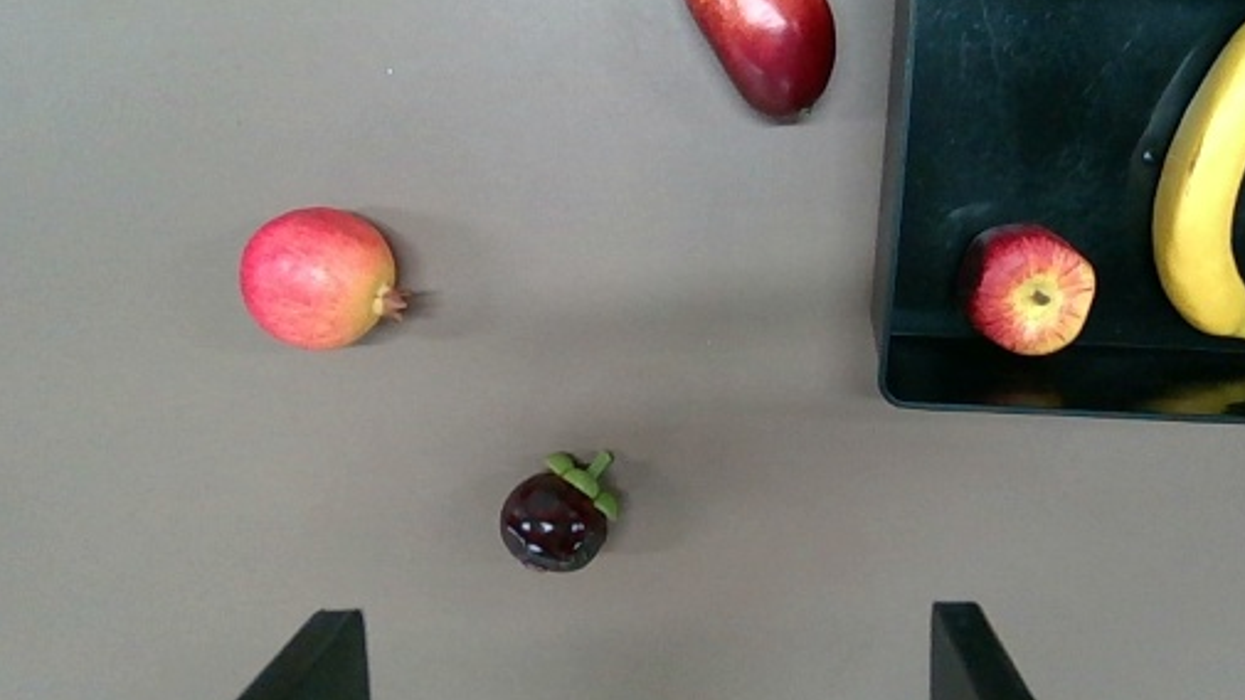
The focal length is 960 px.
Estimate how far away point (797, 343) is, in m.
0.563
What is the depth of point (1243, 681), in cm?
60.6
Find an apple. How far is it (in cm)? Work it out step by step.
Location: (1029, 287)
Edges: (964, 257), (1085, 317)
Span in pixels = √((1085 − 964)² + (317 − 257)²) = 135 px
True span ≈ 7.0 cm
Distance = focal length × true span / span in pixels = 960 × 7.0 / 135 = 49.8 cm
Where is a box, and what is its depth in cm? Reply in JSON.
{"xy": [1061, 23], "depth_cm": 52.6}
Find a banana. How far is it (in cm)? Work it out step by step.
Location: (1236, 102)
Edges: (1216, 332), (1241, 25)
Span in pixels = √((1241 − 1216)² + (332 − 25)²) = 308 px
True span ≈ 16.7 cm
Distance = focal length × true span / span in pixels = 960 × 16.7 / 308 = 52.1 cm
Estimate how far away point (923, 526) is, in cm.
58.7
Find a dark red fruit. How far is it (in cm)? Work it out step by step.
Location: (555, 516)
Edges: (500, 516), (616, 509)
Span in pixels = √((616 − 500)² + (516 − 509)²) = 116 px
True span ≈ 6.6 cm
Distance = focal length × true span / span in pixels = 960 × 6.6 / 116 = 54.6 cm
